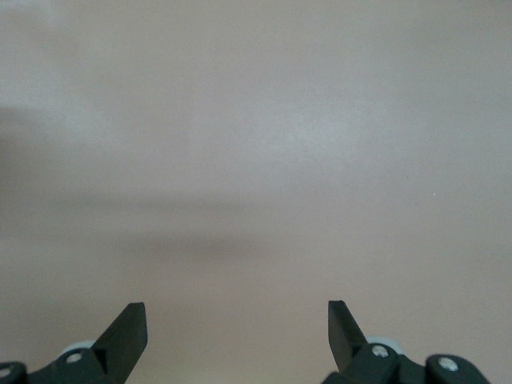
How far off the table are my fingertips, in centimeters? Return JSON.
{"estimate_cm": 47.2}

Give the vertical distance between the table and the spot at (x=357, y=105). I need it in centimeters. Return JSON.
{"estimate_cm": 0.0}

